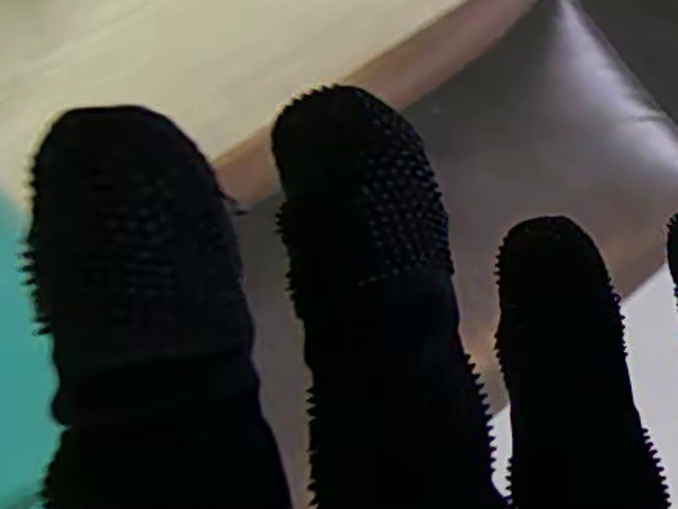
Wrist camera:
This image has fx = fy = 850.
Give the 3D distance separating the spot at pixel (107, 25) and the spot at pixel (470, 202). Tell me briefly.
Close to 26.3 cm.
Give the 3D distance separating the spot at pixel (469, 62) and the spot at pixel (587, 5). Tell me briefly.
Close to 9.2 cm.
Give the 3D distance separating the spot at pixel (148, 58) and the spot at pixel (598, 135). Tell me briefly.
Close to 28.8 cm.
